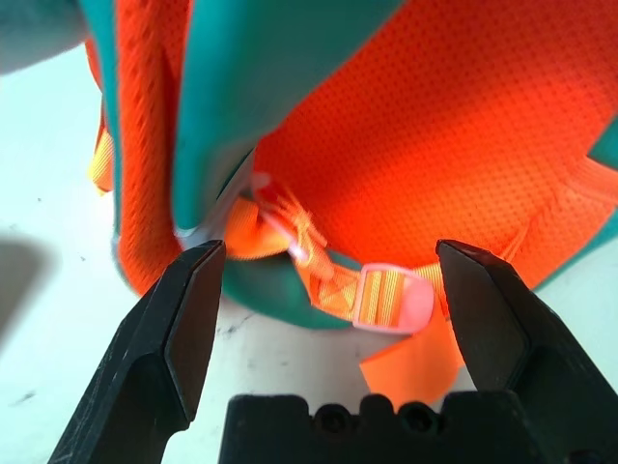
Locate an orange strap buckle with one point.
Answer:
[387,296]

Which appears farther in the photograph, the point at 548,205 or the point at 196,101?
the point at 548,205

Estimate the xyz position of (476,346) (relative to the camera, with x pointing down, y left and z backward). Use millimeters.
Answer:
(30, -45, -98)

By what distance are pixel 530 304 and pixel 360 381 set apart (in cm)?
14.2

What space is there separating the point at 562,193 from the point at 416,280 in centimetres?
7.1

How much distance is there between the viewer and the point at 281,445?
0.056 m

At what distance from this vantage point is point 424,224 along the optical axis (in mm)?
176

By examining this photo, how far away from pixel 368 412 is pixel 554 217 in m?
0.146

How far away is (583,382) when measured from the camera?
6.6 centimetres

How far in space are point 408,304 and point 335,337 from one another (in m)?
0.063

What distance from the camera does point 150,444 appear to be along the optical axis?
0.079 meters

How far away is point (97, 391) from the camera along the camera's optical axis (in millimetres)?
70

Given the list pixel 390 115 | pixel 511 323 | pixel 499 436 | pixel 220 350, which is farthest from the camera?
pixel 220 350

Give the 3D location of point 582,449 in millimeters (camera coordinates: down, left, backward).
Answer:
(37, -47, -63)

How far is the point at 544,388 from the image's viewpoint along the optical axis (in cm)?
7.5

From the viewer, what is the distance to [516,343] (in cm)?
7.9

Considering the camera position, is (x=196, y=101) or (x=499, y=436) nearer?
(x=499, y=436)

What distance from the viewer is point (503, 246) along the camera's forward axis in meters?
0.173
